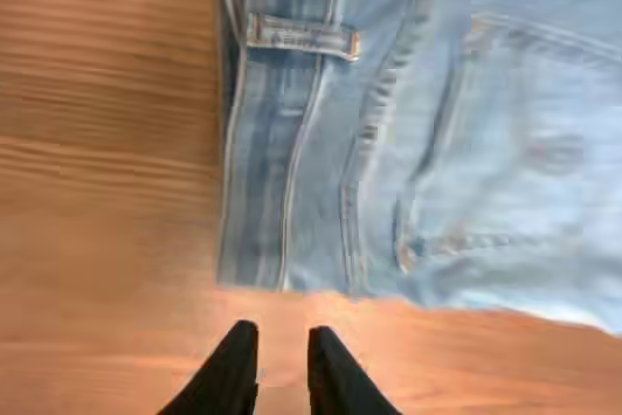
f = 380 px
The Euclidean distance from the gripper fingertips to the denim at [441, 116] is 0.172 metres.
The Euclidean distance from the gripper fingertips to the back pocket at [545, 129] is 0.215 metres.
